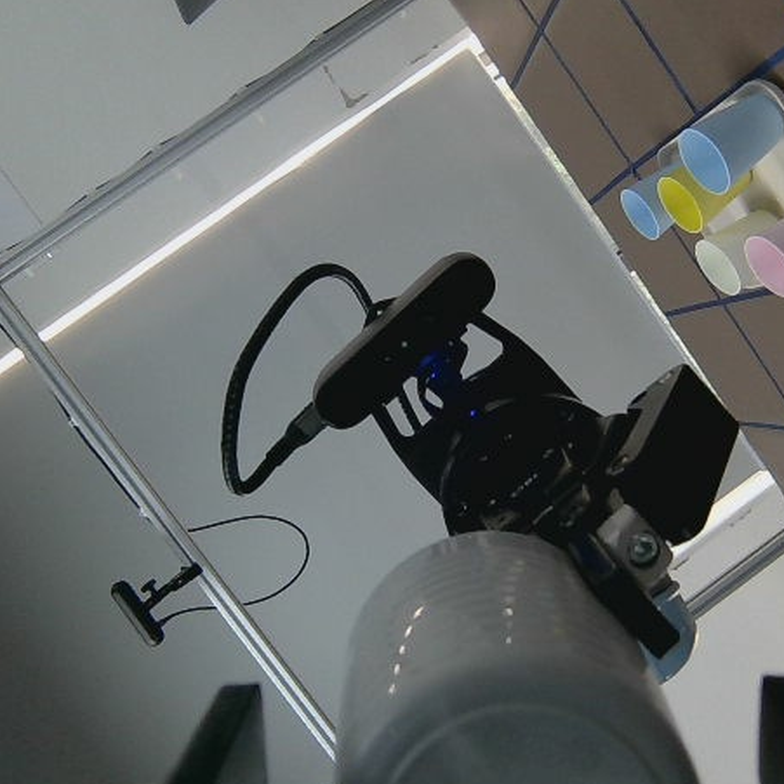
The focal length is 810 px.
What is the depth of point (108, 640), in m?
2.295
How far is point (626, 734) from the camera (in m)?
0.158
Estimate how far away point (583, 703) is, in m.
0.159
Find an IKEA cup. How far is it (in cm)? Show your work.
Pixel: (684, 199)
Edges: (681, 167), (720, 208)
Span in the image = sqrt((720 - 681)^2 + (208 - 167)^2) = 57 px
Physical span ≈ 6.6 cm
Depth = focal length * physical span / span in the image = 810 * 6.6 / 57 = 93.8 cm
